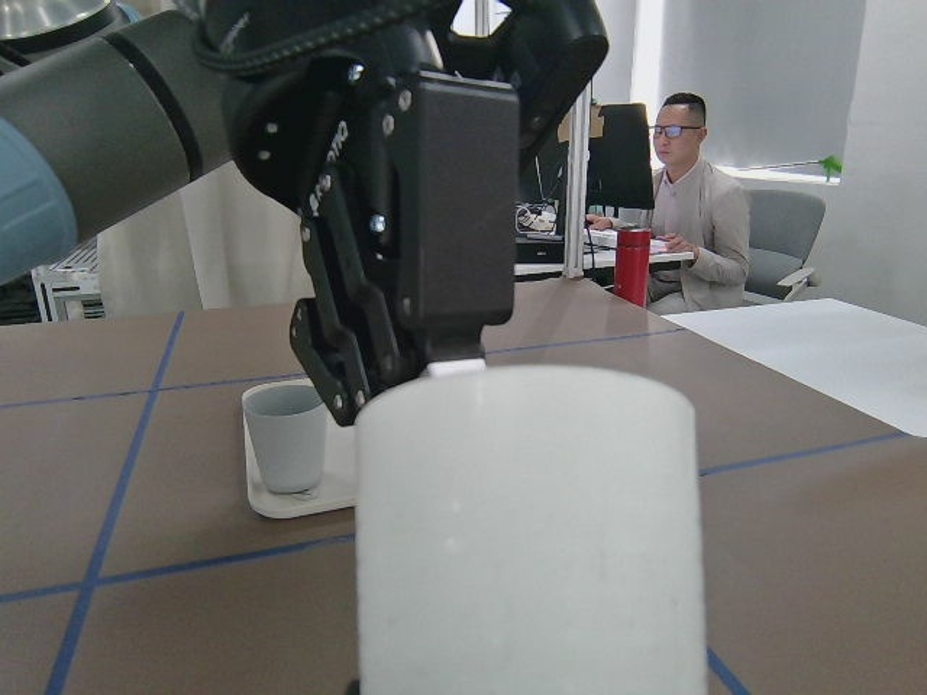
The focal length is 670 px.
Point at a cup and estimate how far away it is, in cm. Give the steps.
Position in the image: (284, 413)
Endpoints: (279, 383), (300, 490)
Size in the image = sqrt((300 - 279)^2 + (490 - 383)^2) = 109 px
Physical size ≈ 10.3 cm
Depth = focal length * physical size / size in the image = 670 * 10.3 / 109 = 63.3 cm
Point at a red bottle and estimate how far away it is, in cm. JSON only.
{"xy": [632, 254], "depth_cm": 128.4}
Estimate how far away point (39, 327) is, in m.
1.144
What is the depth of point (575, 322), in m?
1.134
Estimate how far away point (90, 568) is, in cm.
52.3
